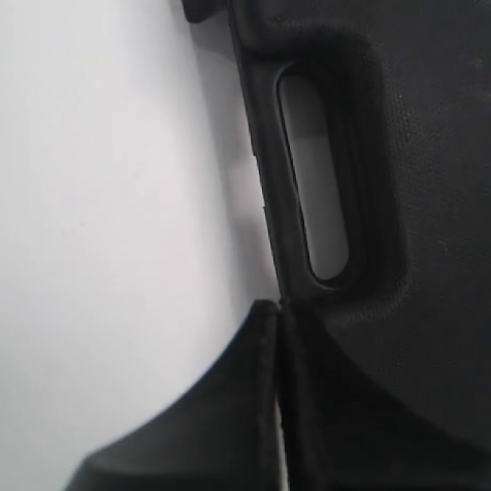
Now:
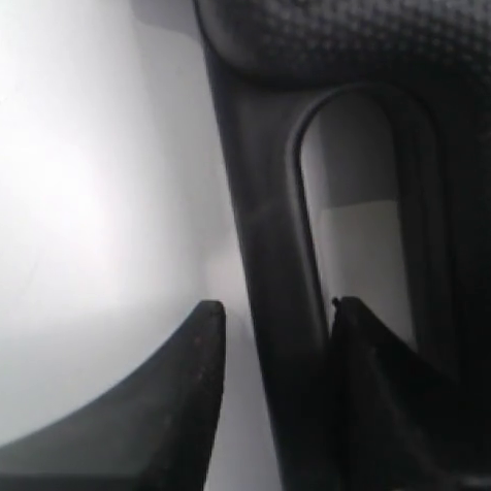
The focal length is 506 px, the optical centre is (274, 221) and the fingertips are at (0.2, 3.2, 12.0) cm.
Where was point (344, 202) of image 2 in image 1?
[302, 136]
